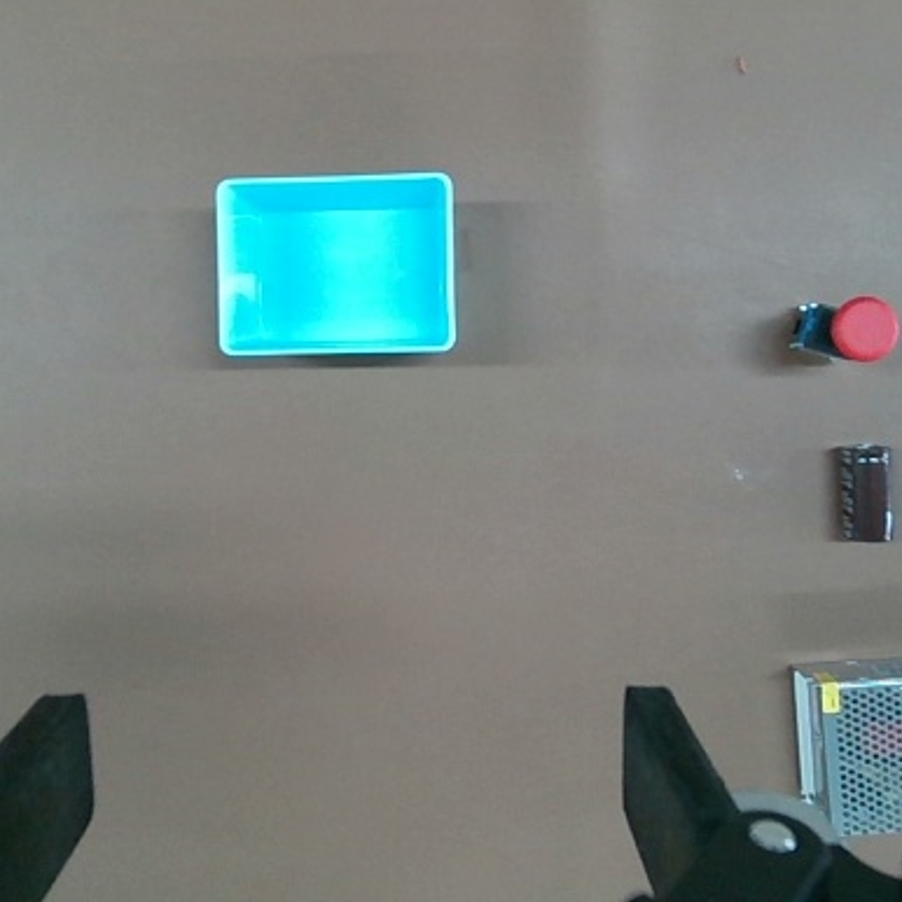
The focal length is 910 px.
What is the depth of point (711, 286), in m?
0.607
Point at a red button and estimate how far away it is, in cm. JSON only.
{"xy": [865, 325], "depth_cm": 52.6}
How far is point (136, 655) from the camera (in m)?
0.628
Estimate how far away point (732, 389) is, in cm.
60.7
